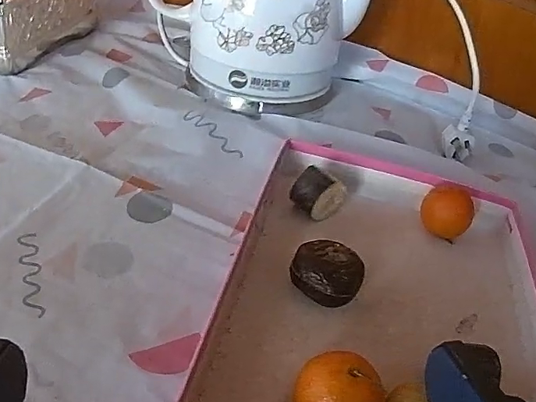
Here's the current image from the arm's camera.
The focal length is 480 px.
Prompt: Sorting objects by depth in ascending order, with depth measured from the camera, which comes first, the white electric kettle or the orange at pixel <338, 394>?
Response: the orange

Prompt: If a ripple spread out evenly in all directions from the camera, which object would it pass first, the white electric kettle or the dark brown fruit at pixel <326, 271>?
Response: the dark brown fruit

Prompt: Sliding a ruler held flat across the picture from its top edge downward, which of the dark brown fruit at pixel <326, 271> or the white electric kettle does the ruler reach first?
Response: the white electric kettle

